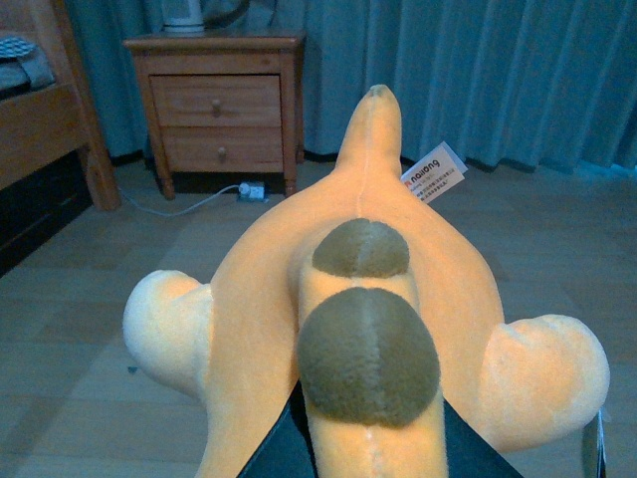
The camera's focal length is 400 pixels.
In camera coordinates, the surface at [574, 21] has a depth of 52.3 in.
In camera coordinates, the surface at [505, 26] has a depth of 54.0 in.
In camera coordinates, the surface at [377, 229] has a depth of 3.1 in.
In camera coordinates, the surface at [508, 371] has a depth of 5.1 in.
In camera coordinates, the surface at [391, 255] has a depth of 3.0 in.
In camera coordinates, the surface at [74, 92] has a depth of 45.2 in.
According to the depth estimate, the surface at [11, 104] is 37.0 in from the camera.
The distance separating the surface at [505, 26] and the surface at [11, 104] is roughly 59.7 in.
